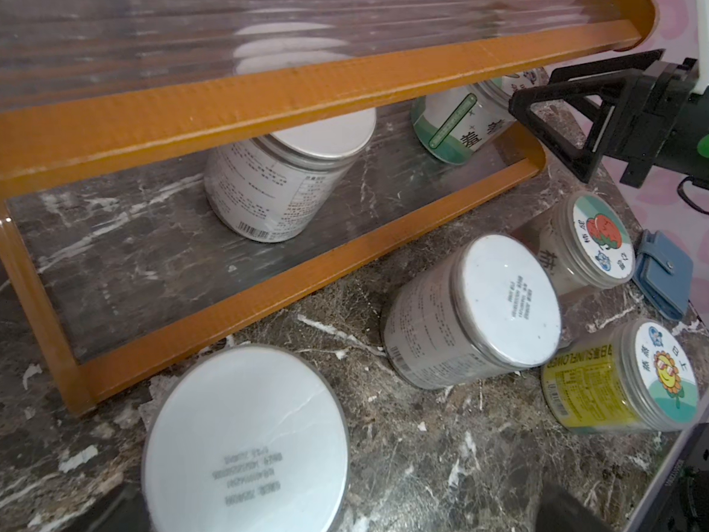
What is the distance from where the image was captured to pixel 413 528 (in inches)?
11.13

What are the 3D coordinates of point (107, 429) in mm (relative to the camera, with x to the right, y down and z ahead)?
(-141, 87, 221)

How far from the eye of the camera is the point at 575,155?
293 millimetres

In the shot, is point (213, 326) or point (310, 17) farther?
point (213, 326)

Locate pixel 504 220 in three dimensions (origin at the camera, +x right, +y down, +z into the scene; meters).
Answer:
(0.162, -0.046, 0.453)

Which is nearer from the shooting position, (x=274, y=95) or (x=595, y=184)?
(x=274, y=95)

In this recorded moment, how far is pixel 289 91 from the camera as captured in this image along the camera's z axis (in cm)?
15.7

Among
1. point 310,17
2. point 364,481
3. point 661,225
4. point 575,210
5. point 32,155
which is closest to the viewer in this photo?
point 32,155

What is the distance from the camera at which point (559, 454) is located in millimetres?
370

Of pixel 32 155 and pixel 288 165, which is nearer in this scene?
pixel 32 155

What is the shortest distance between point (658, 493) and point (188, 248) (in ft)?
1.604

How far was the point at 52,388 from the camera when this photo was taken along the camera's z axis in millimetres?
217

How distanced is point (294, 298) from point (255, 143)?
11.3 centimetres

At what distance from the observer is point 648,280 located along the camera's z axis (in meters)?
0.518

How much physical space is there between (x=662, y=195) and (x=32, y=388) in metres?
0.793

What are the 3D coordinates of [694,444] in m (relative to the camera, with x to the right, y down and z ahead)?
(0.365, 0.181, 0.448)

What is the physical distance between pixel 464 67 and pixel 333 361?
198mm

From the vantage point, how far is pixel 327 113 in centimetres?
16.7

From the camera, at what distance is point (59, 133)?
11.2 cm

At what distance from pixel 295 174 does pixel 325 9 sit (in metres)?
0.075

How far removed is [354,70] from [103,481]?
0.236 m

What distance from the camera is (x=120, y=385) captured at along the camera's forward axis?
21.7cm

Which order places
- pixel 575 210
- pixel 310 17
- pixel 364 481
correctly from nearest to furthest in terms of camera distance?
1. pixel 310 17
2. pixel 364 481
3. pixel 575 210
